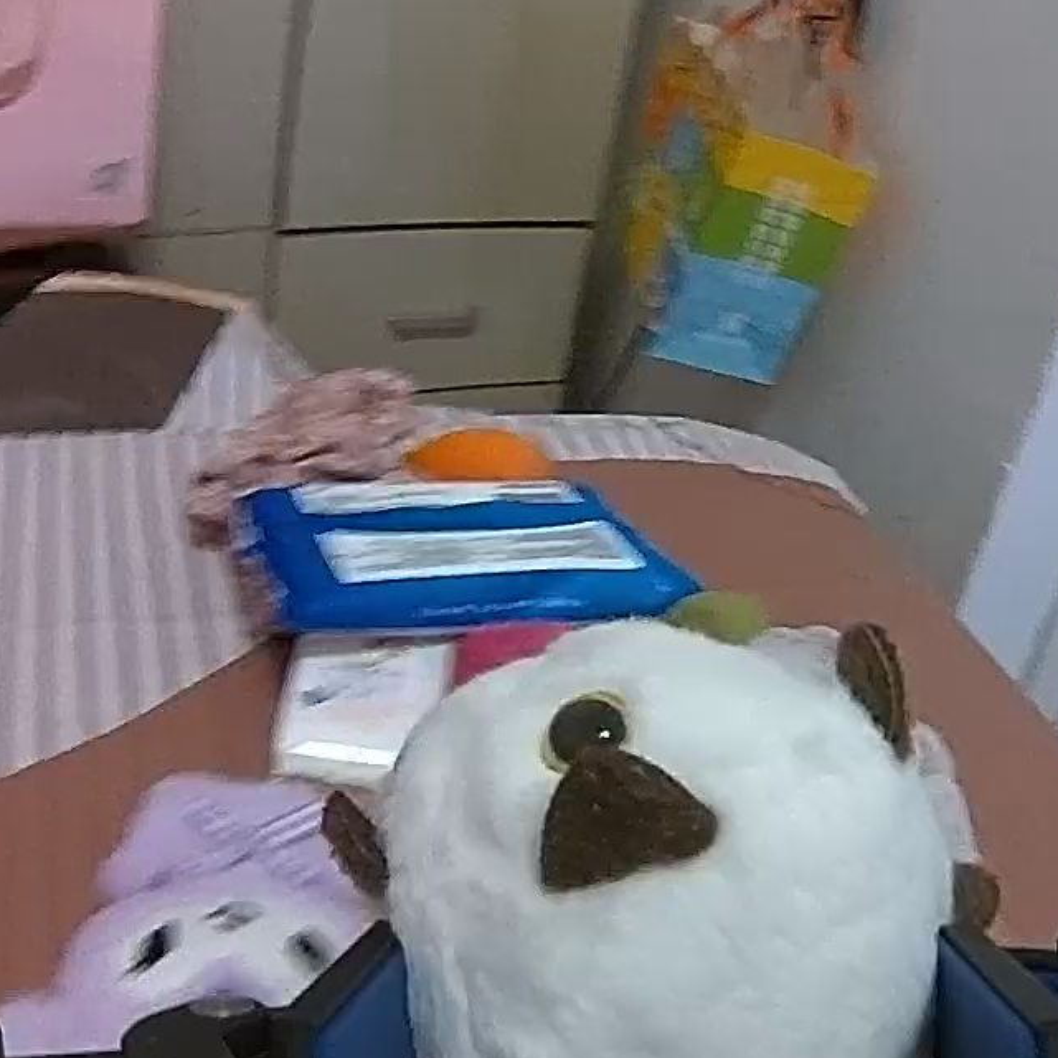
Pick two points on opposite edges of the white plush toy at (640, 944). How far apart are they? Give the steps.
Real size ≈ 6.4 cm
Edge pixels: (391, 921), (934, 973)
Size in the image = sqrt((934 - 391)^2 + (973 - 921)^2) = 545 px
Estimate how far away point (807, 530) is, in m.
0.51
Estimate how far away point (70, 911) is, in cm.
26.9
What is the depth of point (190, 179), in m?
1.00
